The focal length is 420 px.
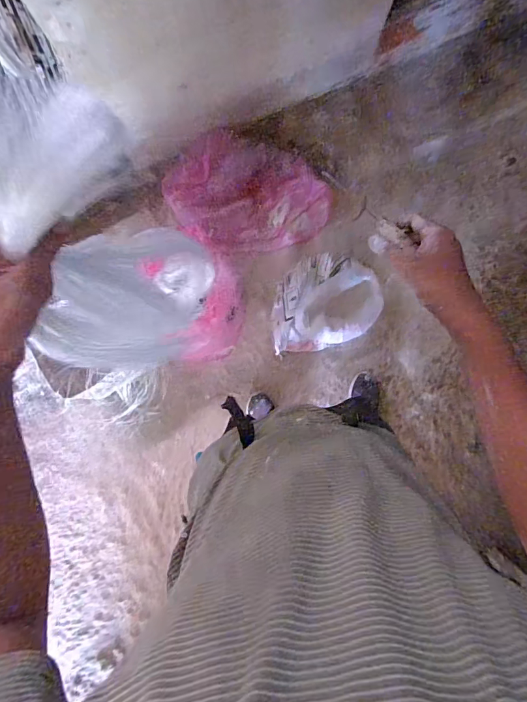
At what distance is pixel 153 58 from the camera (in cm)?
111.2

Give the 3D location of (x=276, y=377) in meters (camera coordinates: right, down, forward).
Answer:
(0.049, 0.089, 1.450)

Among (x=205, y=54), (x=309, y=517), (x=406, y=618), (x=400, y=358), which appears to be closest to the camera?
(x=406, y=618)

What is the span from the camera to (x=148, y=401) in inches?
58.20

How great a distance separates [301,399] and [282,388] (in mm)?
79

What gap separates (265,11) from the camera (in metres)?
1.17

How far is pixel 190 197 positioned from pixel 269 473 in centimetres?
128.7

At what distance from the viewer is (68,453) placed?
4.880 feet

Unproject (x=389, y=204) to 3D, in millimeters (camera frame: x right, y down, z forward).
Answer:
(479, -557, 1542)

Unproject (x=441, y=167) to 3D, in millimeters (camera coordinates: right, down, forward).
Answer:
(661, -679, 1488)

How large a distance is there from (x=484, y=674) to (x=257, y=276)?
1.31 meters

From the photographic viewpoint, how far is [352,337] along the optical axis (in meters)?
1.39

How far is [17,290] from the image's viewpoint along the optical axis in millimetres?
319

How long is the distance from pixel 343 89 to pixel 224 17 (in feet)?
1.55

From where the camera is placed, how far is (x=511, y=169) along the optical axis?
141.1cm

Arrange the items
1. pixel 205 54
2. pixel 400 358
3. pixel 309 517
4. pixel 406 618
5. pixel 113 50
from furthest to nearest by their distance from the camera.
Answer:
pixel 400 358 > pixel 205 54 > pixel 113 50 > pixel 309 517 > pixel 406 618

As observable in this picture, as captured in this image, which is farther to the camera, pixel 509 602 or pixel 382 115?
pixel 382 115

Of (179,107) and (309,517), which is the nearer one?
(309,517)

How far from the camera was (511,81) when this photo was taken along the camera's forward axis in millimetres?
1377

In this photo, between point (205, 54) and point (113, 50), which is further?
point (205, 54)

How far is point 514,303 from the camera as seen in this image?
58.08 inches

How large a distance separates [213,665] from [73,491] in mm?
1419

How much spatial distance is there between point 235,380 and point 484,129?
1231 mm
